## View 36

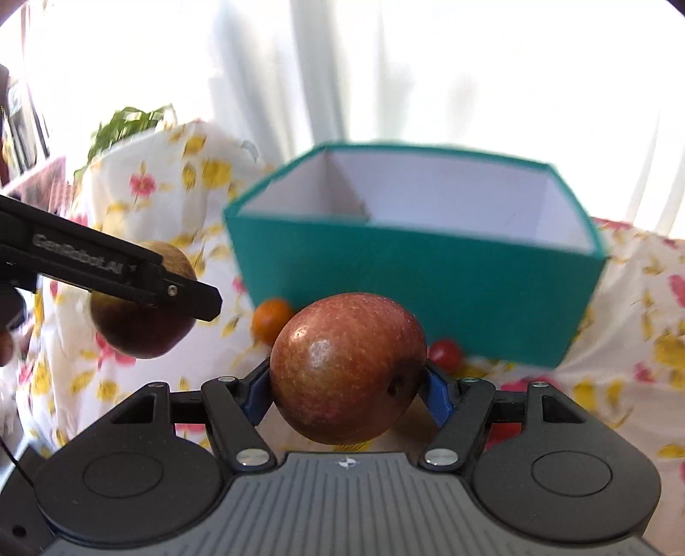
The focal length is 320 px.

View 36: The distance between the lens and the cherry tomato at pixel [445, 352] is 0.22 meters.
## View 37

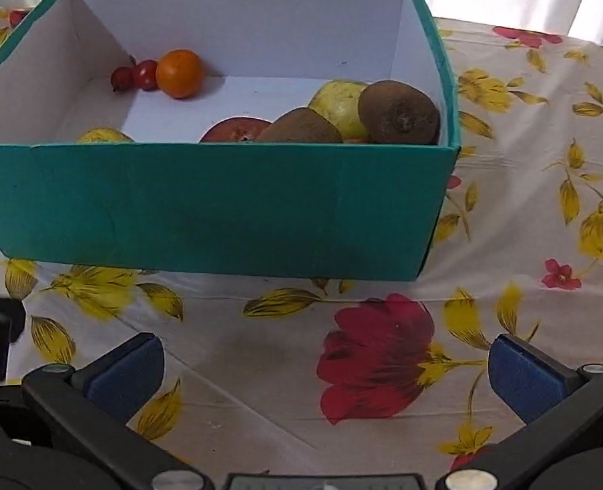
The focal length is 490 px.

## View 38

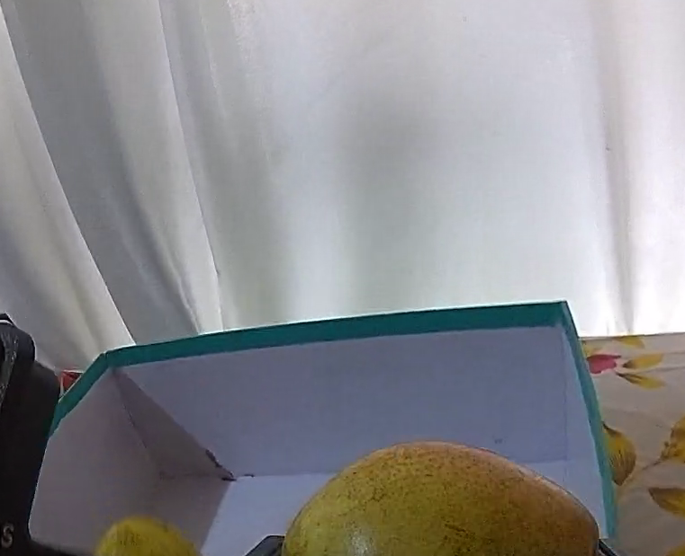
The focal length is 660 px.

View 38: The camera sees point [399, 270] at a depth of 0.52 meters.
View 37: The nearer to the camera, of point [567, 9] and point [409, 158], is point [409, 158].
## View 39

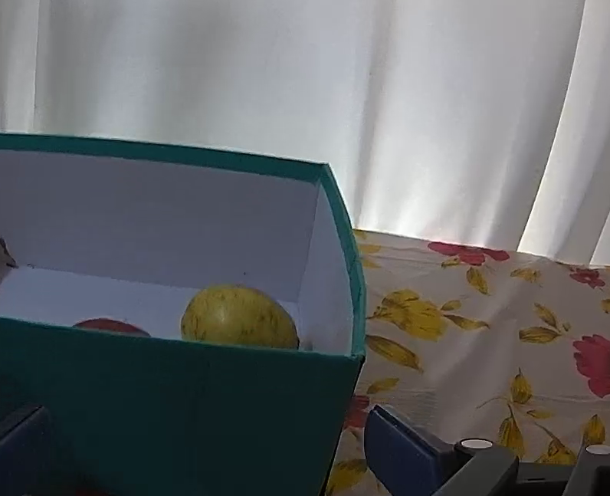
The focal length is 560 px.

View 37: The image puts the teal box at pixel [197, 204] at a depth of 0.25 meters.
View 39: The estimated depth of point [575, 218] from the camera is 0.55 meters.
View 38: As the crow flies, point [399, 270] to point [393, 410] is 0.15 meters.
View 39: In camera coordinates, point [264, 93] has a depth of 0.50 meters.
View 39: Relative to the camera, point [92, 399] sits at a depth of 0.20 meters.
